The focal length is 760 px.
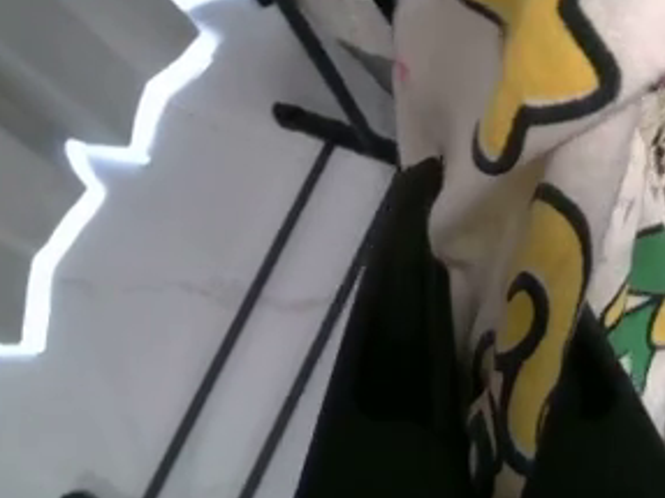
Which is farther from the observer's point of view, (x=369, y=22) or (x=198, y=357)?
(x=198, y=357)

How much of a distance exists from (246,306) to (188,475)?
272mm

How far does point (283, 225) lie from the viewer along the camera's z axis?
1.293 m

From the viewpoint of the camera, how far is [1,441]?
128.5cm

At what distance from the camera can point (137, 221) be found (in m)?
1.369

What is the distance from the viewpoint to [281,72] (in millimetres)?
1395

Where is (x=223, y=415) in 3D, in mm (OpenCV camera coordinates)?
(-166, 259, 1214)

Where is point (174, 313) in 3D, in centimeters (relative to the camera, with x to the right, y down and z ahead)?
(-25.9, 10.7, 129.3)

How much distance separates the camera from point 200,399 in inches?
48.34

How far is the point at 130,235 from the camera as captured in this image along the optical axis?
136.4cm

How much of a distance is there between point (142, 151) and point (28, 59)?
295 millimetres

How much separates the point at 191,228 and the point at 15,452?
0.453 meters

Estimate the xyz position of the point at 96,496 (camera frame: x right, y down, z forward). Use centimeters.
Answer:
(-36.1, 38.1, 122.0)

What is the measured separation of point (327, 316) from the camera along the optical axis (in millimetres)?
1224

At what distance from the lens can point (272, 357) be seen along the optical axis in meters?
1.225

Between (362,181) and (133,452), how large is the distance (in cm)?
56.6

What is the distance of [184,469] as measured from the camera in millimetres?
1201

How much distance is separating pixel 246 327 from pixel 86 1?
0.568 m

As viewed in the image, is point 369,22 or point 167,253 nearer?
point 369,22

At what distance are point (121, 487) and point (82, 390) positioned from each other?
0.175m
